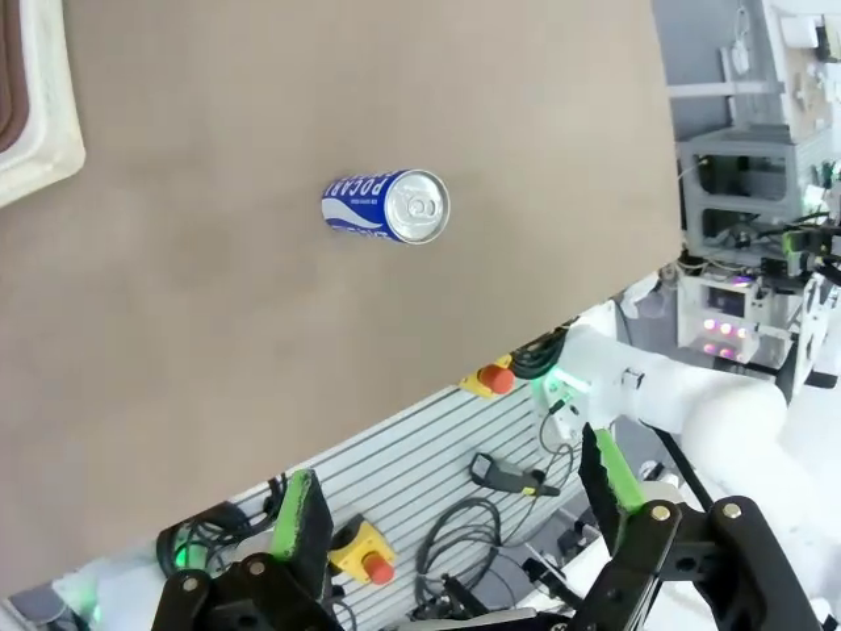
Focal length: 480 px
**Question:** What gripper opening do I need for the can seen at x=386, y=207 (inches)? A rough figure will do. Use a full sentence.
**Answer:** Width-wise, the can seen at x=386, y=207 comes in at 2 inches.

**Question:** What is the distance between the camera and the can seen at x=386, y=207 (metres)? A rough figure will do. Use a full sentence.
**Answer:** From the viewpoint of this photo, the can seen at x=386, y=207 is 0.31 metres away.

